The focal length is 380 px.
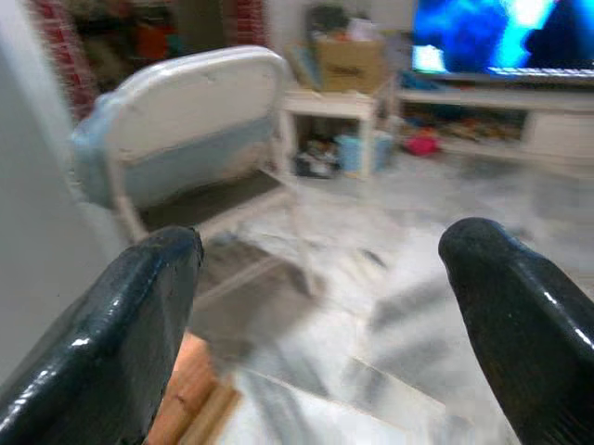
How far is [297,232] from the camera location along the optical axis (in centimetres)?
109.2

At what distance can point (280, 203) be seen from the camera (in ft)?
3.257

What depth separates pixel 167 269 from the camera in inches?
2.94

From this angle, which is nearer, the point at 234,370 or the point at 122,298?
the point at 122,298

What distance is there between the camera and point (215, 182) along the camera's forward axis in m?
0.973

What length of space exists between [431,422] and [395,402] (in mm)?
83

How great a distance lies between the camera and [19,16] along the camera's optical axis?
84.8cm

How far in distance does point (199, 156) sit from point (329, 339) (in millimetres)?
596

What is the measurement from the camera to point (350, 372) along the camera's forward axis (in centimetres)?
94.2

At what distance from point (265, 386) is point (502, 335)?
946 mm

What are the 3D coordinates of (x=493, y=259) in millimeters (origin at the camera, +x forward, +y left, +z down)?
(78, -41, 8)

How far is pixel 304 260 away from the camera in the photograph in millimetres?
1131

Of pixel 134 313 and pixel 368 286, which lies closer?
pixel 134 313

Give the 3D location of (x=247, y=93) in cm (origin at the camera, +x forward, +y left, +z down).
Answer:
(81.0, 10.6, -27.5)

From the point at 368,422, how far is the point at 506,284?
894mm

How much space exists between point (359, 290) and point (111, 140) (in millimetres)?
823

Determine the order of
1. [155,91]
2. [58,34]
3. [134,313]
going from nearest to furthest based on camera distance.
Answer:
1. [134,313]
2. [155,91]
3. [58,34]

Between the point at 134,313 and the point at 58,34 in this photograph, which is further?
the point at 58,34

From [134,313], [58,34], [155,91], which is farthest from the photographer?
[58,34]

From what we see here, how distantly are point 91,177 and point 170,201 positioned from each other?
0.214 metres

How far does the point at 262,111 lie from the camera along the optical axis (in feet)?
2.897

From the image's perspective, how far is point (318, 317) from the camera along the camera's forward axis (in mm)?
1098

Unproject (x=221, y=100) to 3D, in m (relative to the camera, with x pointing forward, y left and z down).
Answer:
(0.773, 0.155, -0.247)
